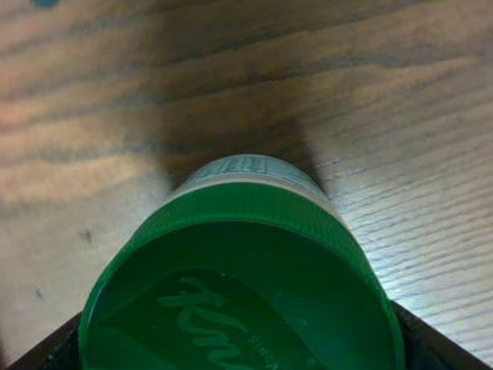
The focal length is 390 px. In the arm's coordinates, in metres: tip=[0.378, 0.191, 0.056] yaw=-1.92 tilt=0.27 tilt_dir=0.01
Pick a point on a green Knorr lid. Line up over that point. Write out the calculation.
Green Knorr lid: pixel (239, 326)
Spot straight below the gripper: (228, 340)
Gap right in the picture: about 0.004 m
Gap up in the picture: about 0.013 m
Picture right, in the arm's axes = (cos(yaw), sin(yaw)) = (cos(-1.92), sin(-1.92)) = (-0.342, -0.940)
Picture up, in the arm's axes = (-sin(yaw), cos(yaw)) = (0.940, -0.342)
Move = gap right * picture right + gap up * picture up = 0.004 * (-0.342, -0.940) + 0.013 * (0.940, -0.342) = (0.011, -0.008) m
Target = tip + move = (0.378, 0.191) + (0.011, -0.008) = (0.389, 0.183) m
Distance to move = sqrt(0.011^2 + (-0.008)^2) = 0.014 m
Already lined up (within 0.02 m)? 0.014 < 0.02, so yes
